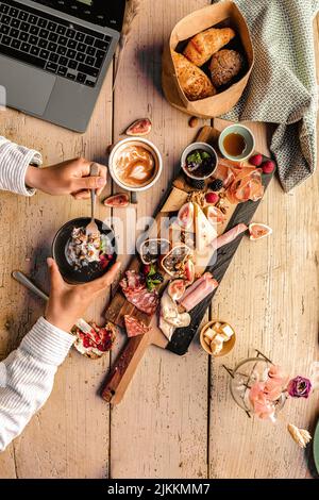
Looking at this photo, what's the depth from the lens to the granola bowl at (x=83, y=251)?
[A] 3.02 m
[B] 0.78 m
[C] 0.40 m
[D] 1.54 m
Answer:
[D] 1.54 m
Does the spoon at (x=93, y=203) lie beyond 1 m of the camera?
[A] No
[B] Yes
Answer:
[B] Yes
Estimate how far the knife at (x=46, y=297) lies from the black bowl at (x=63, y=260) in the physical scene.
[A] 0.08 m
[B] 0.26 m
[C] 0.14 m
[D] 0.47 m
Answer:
[A] 0.08 m
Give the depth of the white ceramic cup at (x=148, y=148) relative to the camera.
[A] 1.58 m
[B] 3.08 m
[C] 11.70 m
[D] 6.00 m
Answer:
[A] 1.58 m
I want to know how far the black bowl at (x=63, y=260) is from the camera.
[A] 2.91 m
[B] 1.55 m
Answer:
[B] 1.55 m
